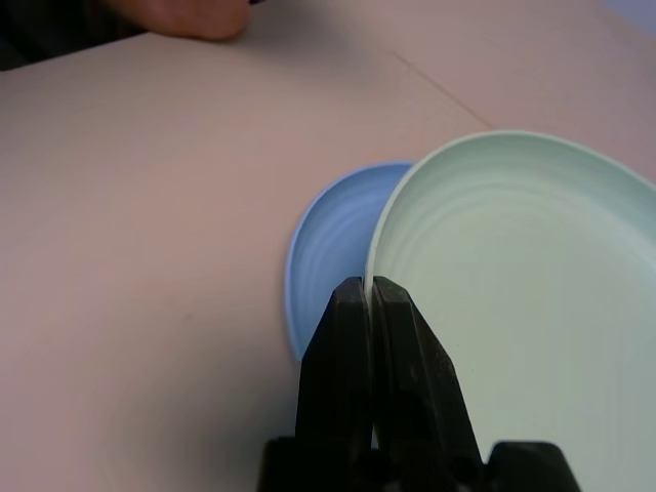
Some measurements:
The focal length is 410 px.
Work out how far the pale blue plate located at (323, 246) is from the camera's viewpoint. (in mm) Tell me briefly.
Answer: The camera is 211 mm from the pale blue plate located at (323, 246).
Work out how far the spot at (487, 73) is from the camera's viewpoint. (in mm) Tell me briefly.
Answer: The camera is 414 mm from the spot at (487, 73).
Work out how far the spot at (494, 22) is from the camera's viewpoint. (in mm) Tell me briefly.
Answer: The camera is 504 mm from the spot at (494, 22).
Work out how far the spot at (628, 175) is from the camera's viewpoint. (in mm) Tell me briefly.
Answer: The camera is 200 mm from the spot at (628, 175).
Work out how far the spot at (190, 395) is from the camera's viewpoint. (in mm) Tell me briefly.
Answer: The camera is 162 mm from the spot at (190, 395).
Work out how far the spot at (532, 80) is from the camera's viewpoint. (in mm) Tell me briefly.
Answer: The camera is 439 mm from the spot at (532, 80).
How much more distant than the spot at (96, 158) is the spot at (137, 43) (mm)? Tell me briefly.
Answer: The spot at (137, 43) is 64 mm farther back.
